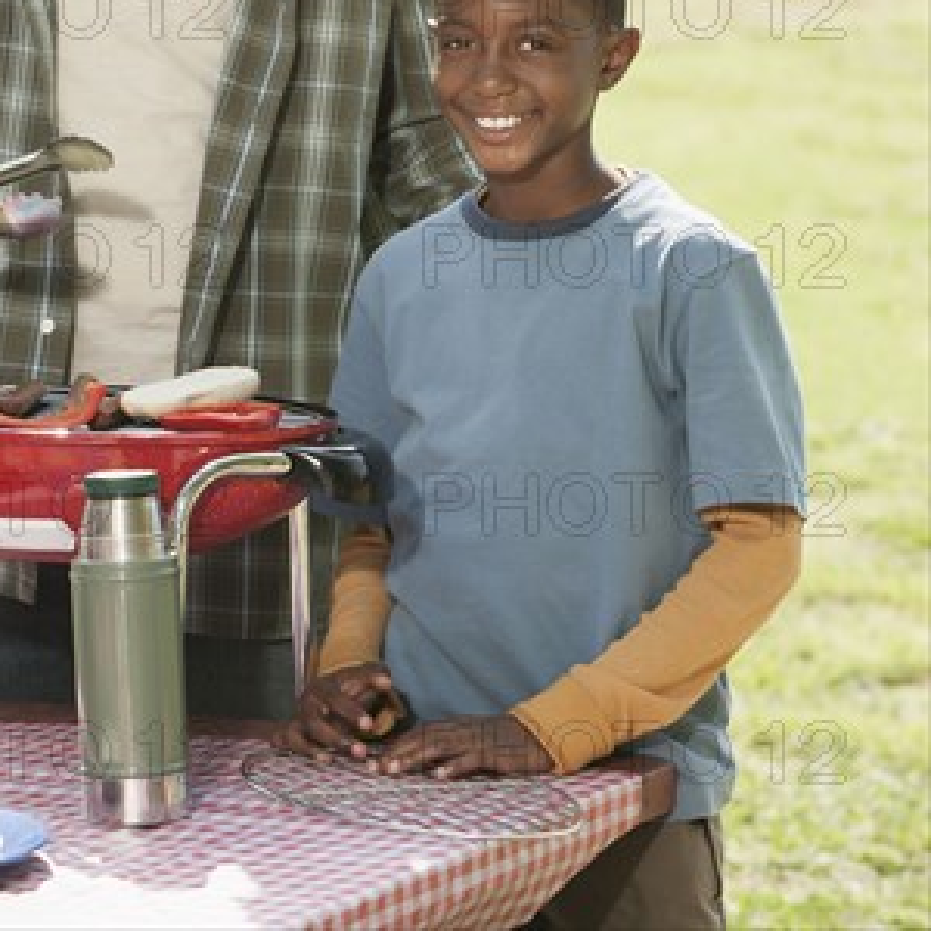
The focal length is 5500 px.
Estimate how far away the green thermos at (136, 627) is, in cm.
471.7
